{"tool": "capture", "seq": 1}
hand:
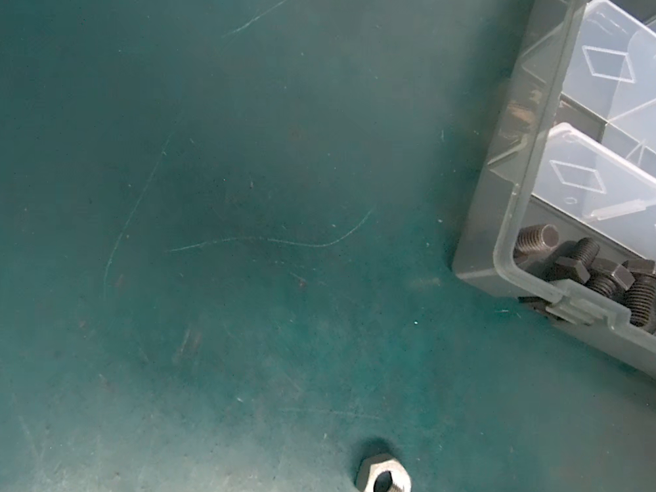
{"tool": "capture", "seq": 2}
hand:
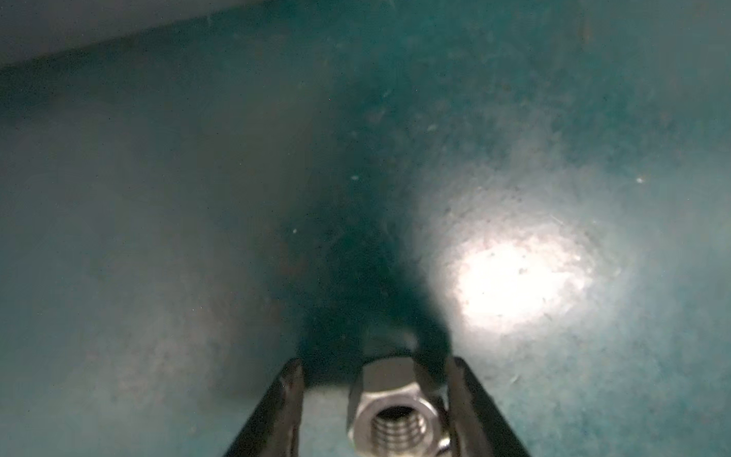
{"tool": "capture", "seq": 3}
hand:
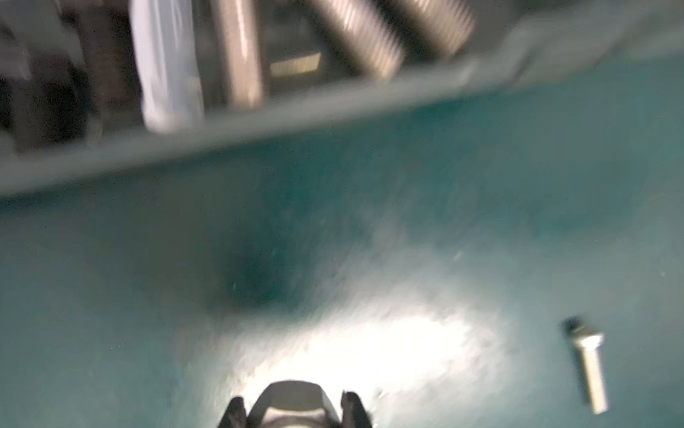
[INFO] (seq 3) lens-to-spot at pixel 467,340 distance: 5.7 inches
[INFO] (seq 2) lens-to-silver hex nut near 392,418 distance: 4.0 inches
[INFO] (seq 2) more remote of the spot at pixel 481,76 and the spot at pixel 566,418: The spot at pixel 566,418
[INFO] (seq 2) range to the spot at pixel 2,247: 3.6 inches
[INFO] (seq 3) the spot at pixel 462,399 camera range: 5.8 inches
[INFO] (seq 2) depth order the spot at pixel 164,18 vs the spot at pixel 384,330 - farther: The spot at pixel 384,330
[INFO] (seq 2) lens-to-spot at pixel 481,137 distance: 3.2 inches
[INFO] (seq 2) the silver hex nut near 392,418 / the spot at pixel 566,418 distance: 2.0 inches
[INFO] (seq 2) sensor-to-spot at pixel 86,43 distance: 3.0 inches
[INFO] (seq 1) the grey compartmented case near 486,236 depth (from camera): 9.0 inches
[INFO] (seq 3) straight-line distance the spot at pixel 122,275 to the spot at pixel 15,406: 2.7 inches
